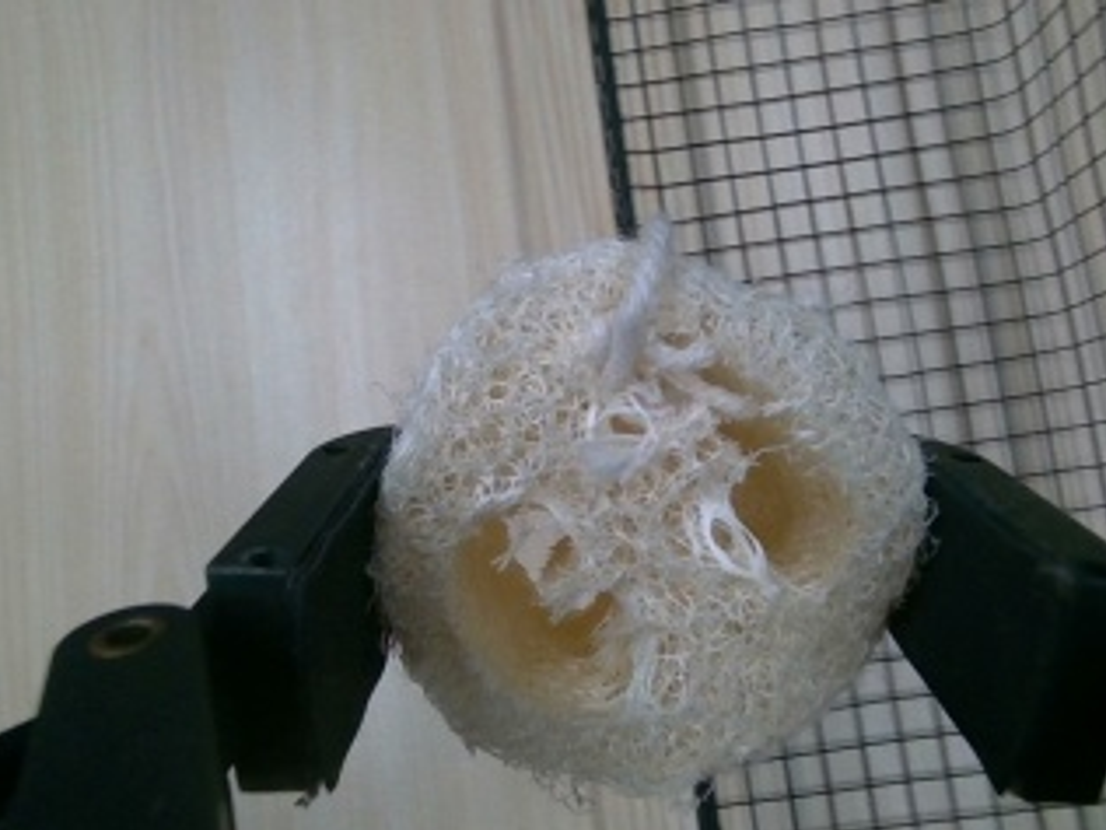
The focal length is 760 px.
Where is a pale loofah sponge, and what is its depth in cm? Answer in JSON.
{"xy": [652, 502], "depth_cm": 6.9}
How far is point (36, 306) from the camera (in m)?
0.278
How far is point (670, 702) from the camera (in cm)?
7.1
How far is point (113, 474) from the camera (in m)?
0.270
